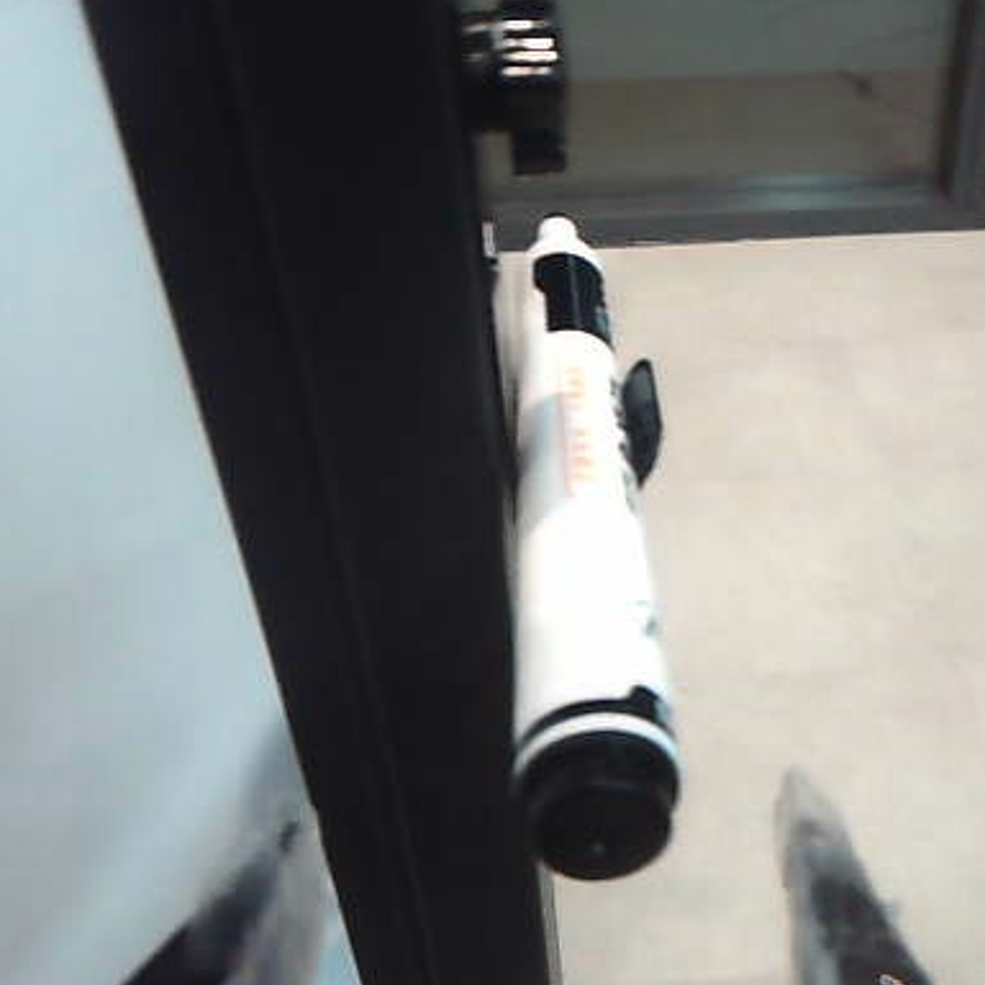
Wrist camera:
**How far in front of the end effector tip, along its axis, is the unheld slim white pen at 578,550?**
~0.038 m

